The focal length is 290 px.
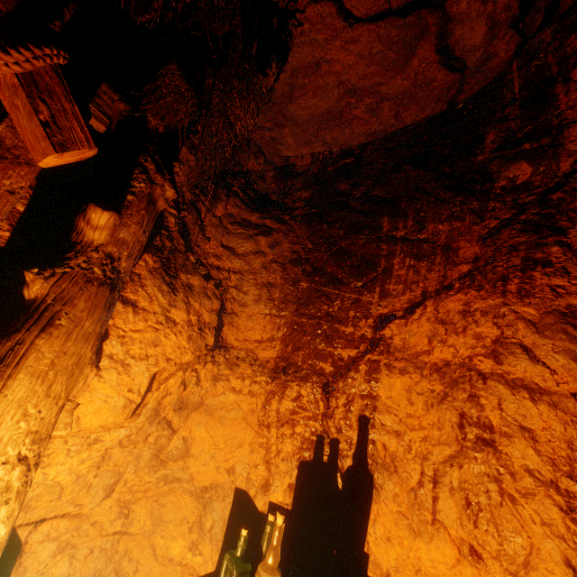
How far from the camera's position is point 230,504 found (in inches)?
89.3

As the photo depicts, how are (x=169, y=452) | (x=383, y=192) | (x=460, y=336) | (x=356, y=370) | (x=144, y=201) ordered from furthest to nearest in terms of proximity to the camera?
(x=383, y=192) → (x=169, y=452) → (x=356, y=370) → (x=460, y=336) → (x=144, y=201)

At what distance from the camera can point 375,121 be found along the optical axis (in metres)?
2.68

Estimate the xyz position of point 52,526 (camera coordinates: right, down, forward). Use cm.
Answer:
(-158, 160, 193)

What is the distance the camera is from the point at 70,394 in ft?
4.17

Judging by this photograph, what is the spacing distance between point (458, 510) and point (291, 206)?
8.87ft

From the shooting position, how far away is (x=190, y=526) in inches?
90.4

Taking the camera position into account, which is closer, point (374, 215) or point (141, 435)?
point (141, 435)

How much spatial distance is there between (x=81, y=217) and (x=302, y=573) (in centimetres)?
244

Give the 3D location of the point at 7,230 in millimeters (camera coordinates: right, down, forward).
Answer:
(-1337, -277, 1373)

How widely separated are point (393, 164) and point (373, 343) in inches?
64.7

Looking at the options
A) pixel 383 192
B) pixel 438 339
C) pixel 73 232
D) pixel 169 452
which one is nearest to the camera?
pixel 73 232

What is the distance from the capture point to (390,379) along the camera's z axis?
6.54ft

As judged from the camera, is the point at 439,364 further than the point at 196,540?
No

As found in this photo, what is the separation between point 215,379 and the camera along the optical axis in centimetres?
249

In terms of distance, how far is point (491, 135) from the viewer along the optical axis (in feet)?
7.00

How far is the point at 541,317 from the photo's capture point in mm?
1452

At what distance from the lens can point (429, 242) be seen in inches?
87.3

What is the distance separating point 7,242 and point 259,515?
2.33m

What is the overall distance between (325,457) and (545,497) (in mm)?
1215

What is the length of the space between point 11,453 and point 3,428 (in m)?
0.10

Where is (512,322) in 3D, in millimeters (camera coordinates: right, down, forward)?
(1181, 178, 1521)

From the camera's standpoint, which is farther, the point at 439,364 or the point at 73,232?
the point at 439,364
